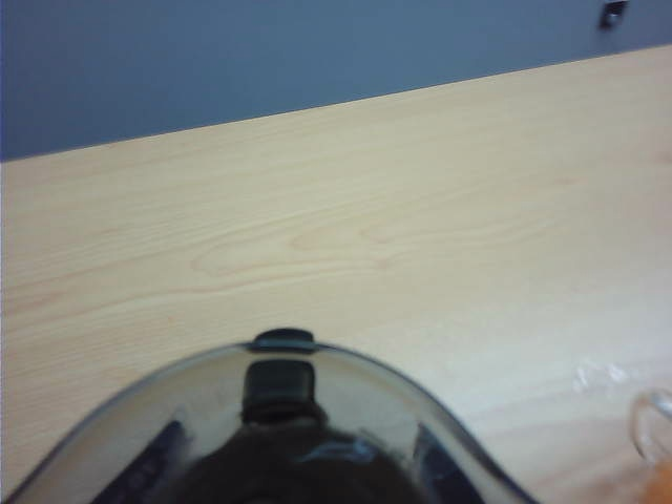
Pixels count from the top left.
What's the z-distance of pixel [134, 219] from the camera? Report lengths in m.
0.360m
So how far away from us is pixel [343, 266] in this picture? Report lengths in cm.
31.3cm
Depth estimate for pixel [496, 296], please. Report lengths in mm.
288mm
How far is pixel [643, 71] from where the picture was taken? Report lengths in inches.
19.6in
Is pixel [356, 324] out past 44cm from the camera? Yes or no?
no
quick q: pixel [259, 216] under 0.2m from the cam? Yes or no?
no
